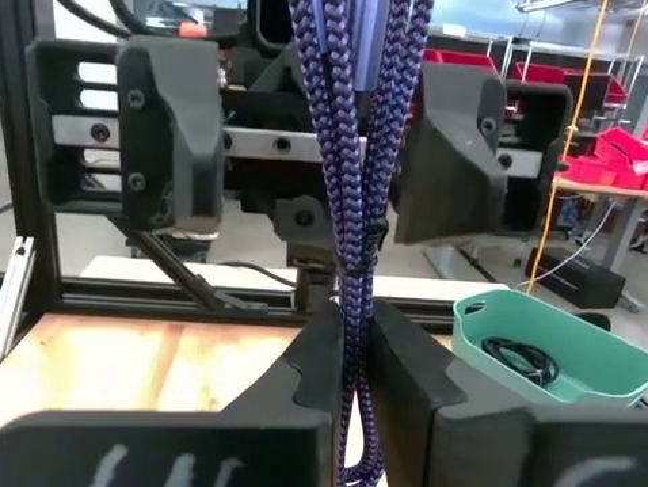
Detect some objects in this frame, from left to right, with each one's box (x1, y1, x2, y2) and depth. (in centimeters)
1. black coiled cable: [481, 338, 559, 388], 54.8 cm
2. black box: [525, 247, 626, 309], 263.0 cm
3. red plastic bin: [614, 167, 645, 190], 235.5 cm

